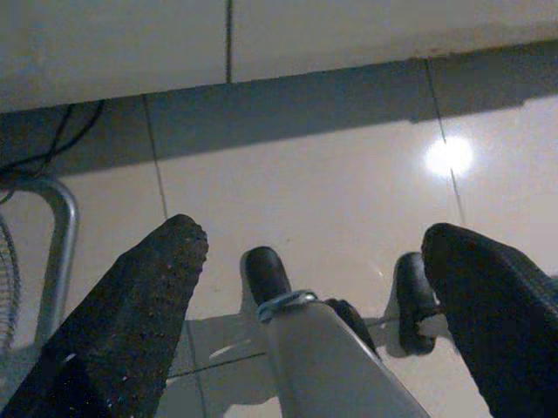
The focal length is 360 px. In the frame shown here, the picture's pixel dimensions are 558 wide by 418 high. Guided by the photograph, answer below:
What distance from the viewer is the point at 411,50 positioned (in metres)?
0.618

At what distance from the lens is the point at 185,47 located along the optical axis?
0.467 meters

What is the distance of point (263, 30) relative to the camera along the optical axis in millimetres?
462

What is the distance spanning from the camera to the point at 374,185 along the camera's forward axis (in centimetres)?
68.6

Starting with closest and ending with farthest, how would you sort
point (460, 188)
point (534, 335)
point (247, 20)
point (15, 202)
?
point (534, 335) < point (247, 20) < point (15, 202) < point (460, 188)

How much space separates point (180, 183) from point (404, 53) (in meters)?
0.464

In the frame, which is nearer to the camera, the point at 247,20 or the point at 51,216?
the point at 247,20

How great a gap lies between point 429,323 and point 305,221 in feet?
0.926

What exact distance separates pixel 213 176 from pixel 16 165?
330 millimetres

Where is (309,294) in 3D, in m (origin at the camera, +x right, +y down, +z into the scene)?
(0.026, 0.082, 0.336)

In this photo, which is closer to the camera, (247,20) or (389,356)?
(247,20)

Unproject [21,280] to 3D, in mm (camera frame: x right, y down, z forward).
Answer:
(-423, 117, 568)

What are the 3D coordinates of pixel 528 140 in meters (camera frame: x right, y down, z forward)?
(0.529, -0.147, 0.745)

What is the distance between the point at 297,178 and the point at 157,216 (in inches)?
10.41

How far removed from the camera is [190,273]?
9.4cm

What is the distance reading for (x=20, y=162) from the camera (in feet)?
1.954

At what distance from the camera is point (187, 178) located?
63.9 centimetres

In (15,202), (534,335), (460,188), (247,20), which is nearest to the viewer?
(534,335)

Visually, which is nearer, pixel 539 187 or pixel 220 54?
pixel 220 54

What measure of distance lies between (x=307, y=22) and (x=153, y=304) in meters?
0.479

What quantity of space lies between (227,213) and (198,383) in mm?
302

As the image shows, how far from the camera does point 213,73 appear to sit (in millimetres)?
554

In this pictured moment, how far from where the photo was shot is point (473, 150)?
721mm
